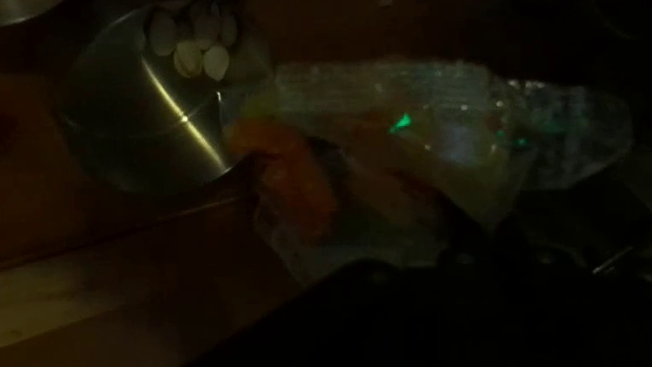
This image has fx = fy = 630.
Could you estimate how far the spot at (16,7) is from the camera (meters)? A rough figure will do. Leave out the unit.
Answer: 0.20
Say the depth of the spot at (448,178). [meters] A rough figure will do. Leave out the unit.
Answer: 0.15
How far into the scene is the shiny metal cup at pixel (137,135), counting from the camera (meters)? A rough figure will do. Leave out the unit.
Answer: 0.26
